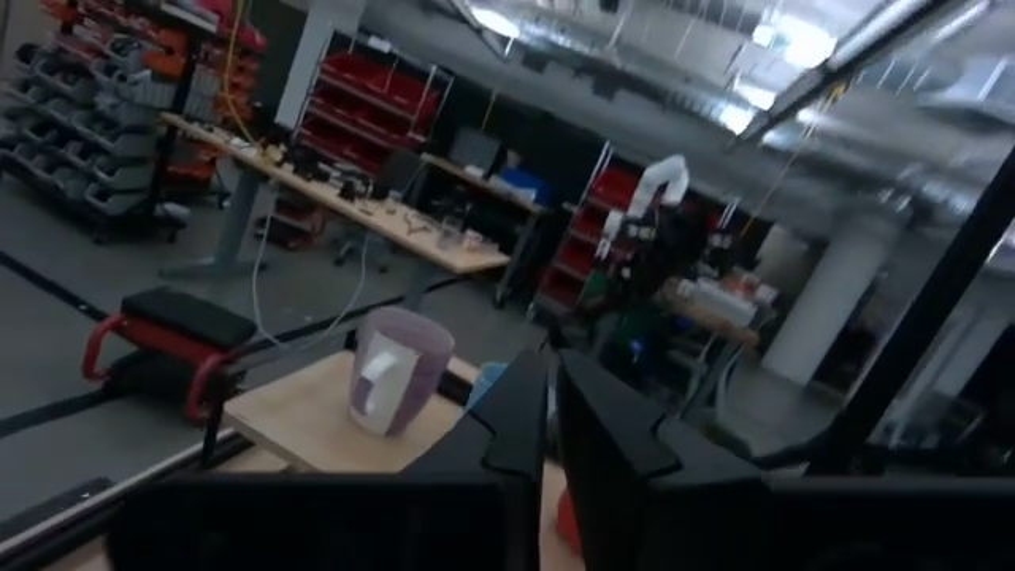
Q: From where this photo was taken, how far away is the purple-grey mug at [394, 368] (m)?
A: About 0.449 m from the camera.
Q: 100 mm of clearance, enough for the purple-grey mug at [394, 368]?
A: Yes.
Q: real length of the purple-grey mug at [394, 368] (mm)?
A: Around 122 mm, longest side.
